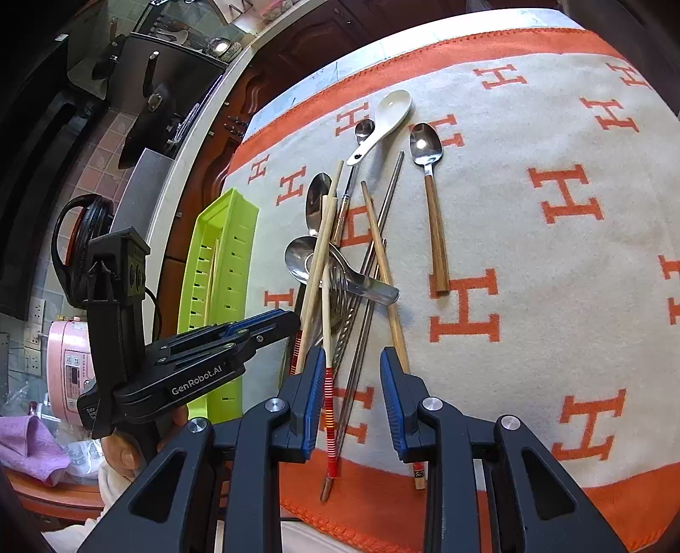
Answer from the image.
Query: Give me the depth of the spot at pixel (255, 431). Answer in meters.
Result: 0.065 m
Query: How far does the spot at pixel (181, 359) lie from the point of view of this shot (meters)?
Result: 0.126 m
Query: In this picture, how far from the camera is the spot at pixel (533, 159) (meters)?
Result: 0.137 m
Query: Work out how far the spot at pixel (259, 226) is from the camera's viewpoint. Answer in meters.
Result: 0.308 m
Query: The spot at pixel (395, 116) and the spot at pixel (277, 163): which one is nearer to the camera?
Result: The spot at pixel (395, 116)
Query: Give me the depth of the spot at pixel (170, 407). Answer in meters.
Result: 0.103 m
